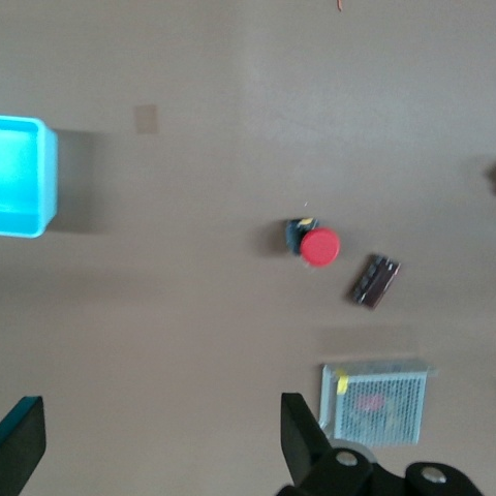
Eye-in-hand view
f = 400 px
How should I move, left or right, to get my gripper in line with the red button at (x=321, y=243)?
right
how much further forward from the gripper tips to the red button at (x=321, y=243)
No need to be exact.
9 inches
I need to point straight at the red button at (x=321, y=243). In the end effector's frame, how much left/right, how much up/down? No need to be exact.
5 inches right, 2 inches up
